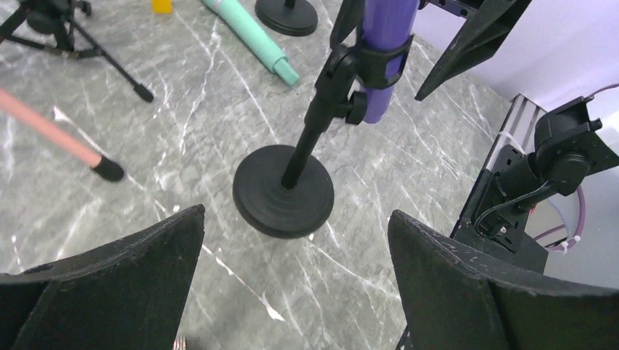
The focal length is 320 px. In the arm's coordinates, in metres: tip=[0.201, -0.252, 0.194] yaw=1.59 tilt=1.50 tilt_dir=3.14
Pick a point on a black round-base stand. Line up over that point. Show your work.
Black round-base stand: pixel (287, 213)
Going straight down, the gripper lands at: (247, 302)
Gap right in the image ≈ 0.030 m
Gap up in the image ≈ 0.088 m
Image right, in the arm's axes = (cos(yaw), sin(yaw)) = (cos(1.59), sin(1.59)) = (-0.019, 1.000)
Image up, in the arm's axes = (-sin(yaw), cos(yaw)) = (-1.000, -0.019)
Move = gap right * image right + gap up * image up = 0.030 * (-0.019, 1.000) + 0.088 * (-1.000, -0.019) = (-0.089, 0.028) m
Goal = tip + move = (0.201, -0.252) + (-0.089, 0.028) = (0.112, -0.224) m
Length of the move = sqrt((-0.089)^2 + 0.028^2) = 0.093 m
Lined up already (within 0.02 m)? 0.093 >= 0.02, so no
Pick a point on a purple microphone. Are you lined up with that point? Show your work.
Purple microphone: pixel (390, 14)
Going straight down, the gripper lands at: (247, 302)
Gap right in the image ≈ 0.048 m
Gap up in the image ≈ 0.132 m
Image right, in the arm's axes = (cos(yaw), sin(yaw)) = (cos(1.59), sin(1.59)) = (-0.019, 1.000)
Image up, in the arm's axes = (-sin(yaw), cos(yaw)) = (-1.000, -0.019)
Move = gap right * image right + gap up * image up = 0.048 * (-0.019, 1.000) + 0.132 * (-1.000, -0.019) = (-0.133, 0.045) m
Goal = tip + move = (0.201, -0.252) + (-0.133, 0.045) = (0.068, -0.207) m
Length of the move = sqrt((-0.133)^2 + 0.045^2) = 0.140 m
Lined up (within 0.02 m)? 0.140 >= 0.02, so no
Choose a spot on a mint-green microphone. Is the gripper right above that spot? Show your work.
Mint-green microphone: pixel (250, 39)
Going straight down, the gripper lands at: (247, 302)
Gap right in the image ≈ -0.042 m
Gap up in the image ≈ 0.350 m
Image right, in the arm's axes = (cos(yaw), sin(yaw)) = (cos(1.59), sin(1.59)) = (-0.019, 1.000)
Image up, in the arm's axes = (-sin(yaw), cos(yaw)) = (-1.000, -0.019)
Move = gap right * image right + gap up * image up = -0.042 * (-0.019, 1.000) + 0.350 * (-1.000, -0.019) = (-0.349, -0.049) m
Goal = tip + move = (0.201, -0.252) + (-0.349, -0.049) = (-0.148, -0.301) m
Length of the move = sqrt((-0.349)^2 + (-0.049)^2) = 0.352 m
Lined up (within 0.02 m)? 0.352 >= 0.02, so no
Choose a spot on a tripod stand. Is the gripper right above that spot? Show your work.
Tripod stand: pixel (46, 14)
Going straight down, the gripper lands at: (247, 302)
Gap right in the image ≈ -0.233 m
Gap up in the image ≈ 0.228 m
Image right, in the arm's axes = (cos(yaw), sin(yaw)) = (cos(1.59), sin(1.59)) = (-0.019, 1.000)
Image up, in the arm's axes = (-sin(yaw), cos(yaw)) = (-1.000, -0.019)
Move = gap right * image right + gap up * image up = -0.233 * (-0.019, 1.000) + 0.228 * (-1.000, -0.019) = (-0.224, -0.237) m
Goal = tip + move = (0.201, -0.252) + (-0.224, -0.237) = (-0.023, -0.489) m
Length of the move = sqrt((-0.224)^2 + (-0.237)^2) = 0.326 m
Lined up (within 0.02 m)? 0.326 >= 0.02, so no
